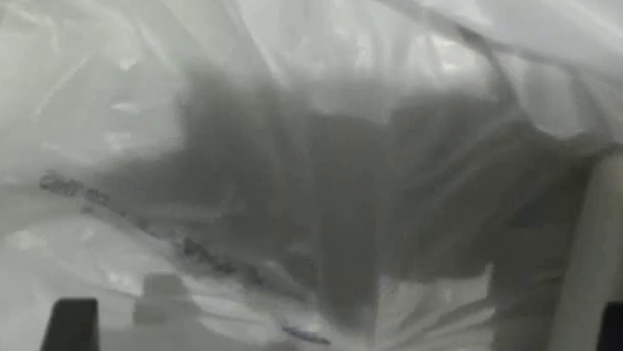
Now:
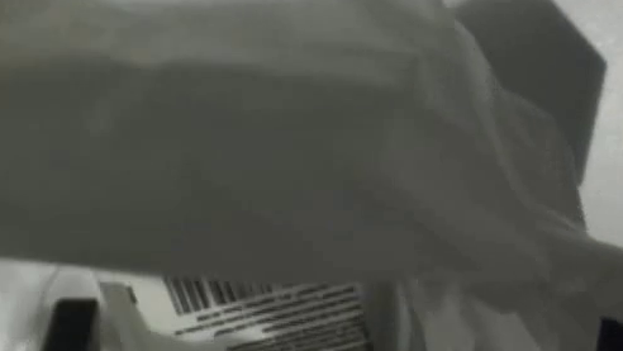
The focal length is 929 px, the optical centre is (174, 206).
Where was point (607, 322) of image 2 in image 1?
on the gripper
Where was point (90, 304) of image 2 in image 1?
on the gripper
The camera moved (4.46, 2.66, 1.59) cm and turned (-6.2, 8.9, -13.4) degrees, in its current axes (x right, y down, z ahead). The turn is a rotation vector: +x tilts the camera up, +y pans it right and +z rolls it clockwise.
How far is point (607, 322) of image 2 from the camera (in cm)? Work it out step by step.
In image 1: it moves with the camera, so can't triangulate
Depth: about 15.5 cm
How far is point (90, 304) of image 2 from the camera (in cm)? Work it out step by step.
In image 1: it moves with the camera, so can't triangulate
Depth: about 15.1 cm
